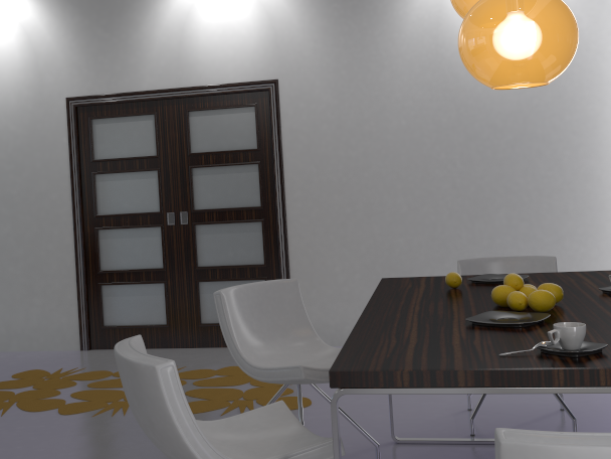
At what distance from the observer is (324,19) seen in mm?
6738

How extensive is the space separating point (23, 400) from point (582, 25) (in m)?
4.61

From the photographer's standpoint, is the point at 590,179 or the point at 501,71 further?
the point at 590,179

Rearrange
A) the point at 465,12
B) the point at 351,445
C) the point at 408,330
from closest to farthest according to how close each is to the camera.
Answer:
the point at 408,330 → the point at 465,12 → the point at 351,445

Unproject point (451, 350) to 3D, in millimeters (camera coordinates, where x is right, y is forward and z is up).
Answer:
(401, 2529, -332)

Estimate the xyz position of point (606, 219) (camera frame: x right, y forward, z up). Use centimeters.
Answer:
(213, 653, 7)

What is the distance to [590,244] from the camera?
6.56 metres

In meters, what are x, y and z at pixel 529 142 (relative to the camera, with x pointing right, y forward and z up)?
(1.61, 6.58, 0.63)

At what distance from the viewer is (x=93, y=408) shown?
5274 millimetres

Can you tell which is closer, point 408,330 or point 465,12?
point 408,330

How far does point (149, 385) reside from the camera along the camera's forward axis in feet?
8.18

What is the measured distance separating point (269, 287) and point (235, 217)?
8.92 feet

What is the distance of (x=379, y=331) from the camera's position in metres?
2.88

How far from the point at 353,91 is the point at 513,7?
4114mm

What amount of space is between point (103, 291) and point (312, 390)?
2415 mm

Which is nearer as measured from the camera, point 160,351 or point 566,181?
point 566,181

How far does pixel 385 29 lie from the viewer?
21.9ft

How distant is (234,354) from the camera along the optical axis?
13.0ft

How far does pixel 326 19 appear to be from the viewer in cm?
673

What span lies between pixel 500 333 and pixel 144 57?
490 centimetres

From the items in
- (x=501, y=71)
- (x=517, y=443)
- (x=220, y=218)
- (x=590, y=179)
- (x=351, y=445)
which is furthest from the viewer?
(x=220, y=218)

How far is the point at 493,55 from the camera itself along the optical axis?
8.80 feet

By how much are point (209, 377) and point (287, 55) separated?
8.24 feet
